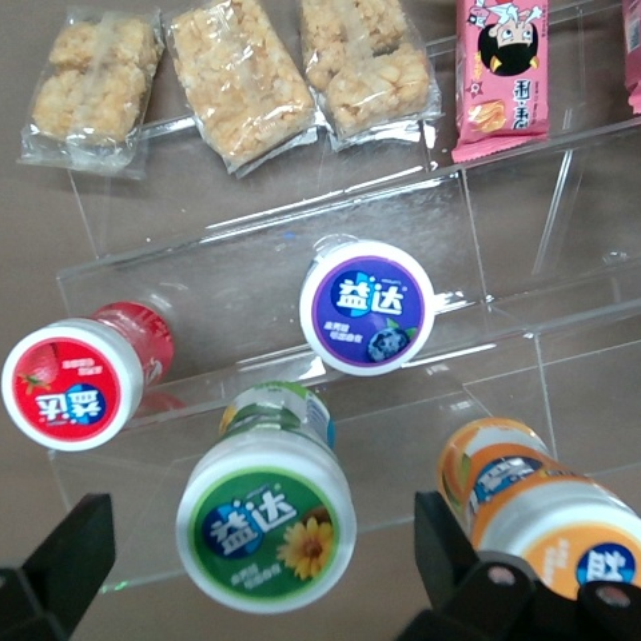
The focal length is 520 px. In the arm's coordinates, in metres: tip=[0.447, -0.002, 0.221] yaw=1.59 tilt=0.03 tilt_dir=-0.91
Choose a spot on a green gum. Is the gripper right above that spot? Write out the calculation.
Green gum: at (267, 521)
Going straight down, the gripper lands at: (268, 498)
Offset right in the picture ≈ -0.001 m
Offset up in the picture ≈ -0.007 m
Picture right, in the arm's axes = (cos(yaw), sin(yaw)) = (cos(1.59), sin(1.59)) = (-0.019, 1.000)
Picture up, in the arm's axes = (-sin(yaw), cos(yaw)) = (-1.000, -0.019)
Move = offset right * picture right + offset up * picture up = -0.001 * (-0.019, 1.000) + (-0.007) * (-1.000, -0.019) = (0.007, -0.001) m
Target = tip + move = (0.447, -0.002) + (0.007, -0.001) = (0.454, -0.003) m
Length of the move = sqrt(0.007^2 + (-0.001)^2) = 0.007 m
Lined up (within 0.02 m)? 0.007 < 0.02, so yes
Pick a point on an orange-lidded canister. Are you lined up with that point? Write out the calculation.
Orange-lidded canister: at (556, 513)
Going straight down, the gripper lands at: (268, 498)
Offset right in the picture ≈ 0.087 m
Offset up in the picture ≈ -0.007 m
Picture right, in the arm's axes = (cos(yaw), sin(yaw)) = (cos(1.59), sin(1.59)) = (-0.019, 1.000)
Picture up, in the arm's axes = (-sin(yaw), cos(yaw)) = (-1.000, -0.019)
Move = offset right * picture right + offset up * picture up = 0.087 * (-0.019, 1.000) + (-0.007) * (-1.000, -0.019) = (0.005, 0.087) m
Target = tip + move = (0.447, -0.002) + (0.005, 0.087) = (0.452, 0.085) m
Length of the move = sqrt(0.005^2 + 0.087^2) = 0.087 m
Lined up (within 0.02 m)? 0.087 >= 0.02, so no
